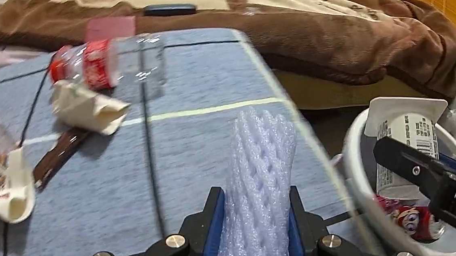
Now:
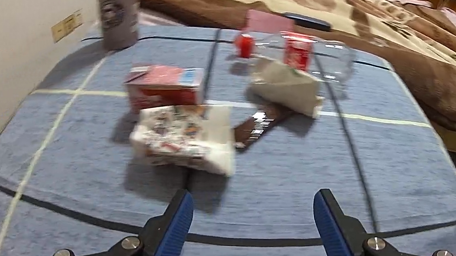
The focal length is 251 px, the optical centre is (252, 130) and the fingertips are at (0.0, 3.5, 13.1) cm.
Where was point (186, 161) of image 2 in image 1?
out of view
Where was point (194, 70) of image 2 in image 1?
out of view
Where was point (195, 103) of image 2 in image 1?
out of view
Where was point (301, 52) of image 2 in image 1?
[97, 63]
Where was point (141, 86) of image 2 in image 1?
out of view
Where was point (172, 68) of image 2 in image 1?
out of view
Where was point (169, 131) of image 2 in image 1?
out of view
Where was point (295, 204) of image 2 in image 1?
[79, 238]
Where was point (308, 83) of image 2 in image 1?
[84, 101]
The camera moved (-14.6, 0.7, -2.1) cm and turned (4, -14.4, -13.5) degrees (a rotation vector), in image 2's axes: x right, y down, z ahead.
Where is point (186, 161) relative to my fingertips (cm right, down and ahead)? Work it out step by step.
In image 1: out of view, so can't triangulate
Depth by eye ≈ 17.4 cm
Right of the camera = (x − centre x) × depth / focal length = (186 − 252) × 17.4 / 251 = -4.6 cm
Down from the camera = (y − centre y) × depth / focal length = (161 − 130) × 17.4 / 251 = 2.1 cm
Offset = (right, down, depth) − fingertips = (-4.6, 2.1, 17.4) − (0.0, 3.5, 13.1) = (-4.6, -1.4, 4.3) cm
Between the fingers? no
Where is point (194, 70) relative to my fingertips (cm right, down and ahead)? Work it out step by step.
In image 1: out of view, so can't triangulate
Depth by eye ≈ 22.1 cm
Right of the camera ≈ -5.3 cm
Down from the camera ≈ -5.5 cm
Offset = (right, down, depth) − fingertips = (-5.3, -5.5, 22.1) − (0.0, 3.5, 13.1) = (-5.3, -9.0, 9.0) cm
Between the fingers? no
